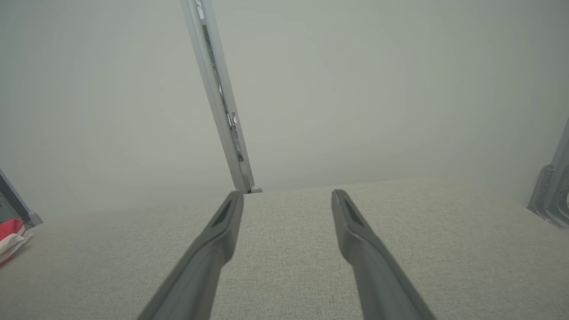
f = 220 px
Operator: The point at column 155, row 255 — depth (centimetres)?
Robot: 32.7cm
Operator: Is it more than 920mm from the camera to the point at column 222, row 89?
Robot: No
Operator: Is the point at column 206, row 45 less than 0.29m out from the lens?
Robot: No
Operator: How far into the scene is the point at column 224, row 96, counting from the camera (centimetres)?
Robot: 67.6cm
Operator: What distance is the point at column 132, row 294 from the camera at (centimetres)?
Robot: 26.8cm
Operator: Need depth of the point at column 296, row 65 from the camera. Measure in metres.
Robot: 0.615m
